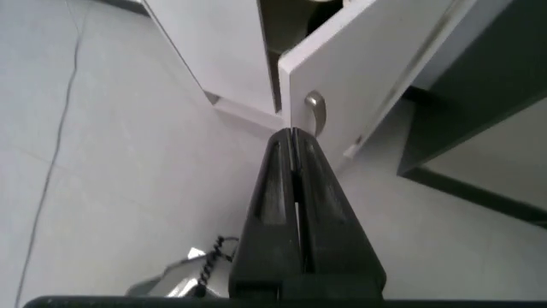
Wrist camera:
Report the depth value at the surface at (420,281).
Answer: 95.6 centimeters
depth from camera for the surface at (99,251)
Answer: 105.0 centimeters
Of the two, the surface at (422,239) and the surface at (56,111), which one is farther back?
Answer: The surface at (56,111)
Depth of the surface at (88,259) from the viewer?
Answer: 104.7 centimeters
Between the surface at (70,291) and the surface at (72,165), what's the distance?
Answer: 48.3 centimeters
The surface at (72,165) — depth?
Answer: 114.7 centimeters
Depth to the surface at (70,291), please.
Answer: 100.9 centimeters
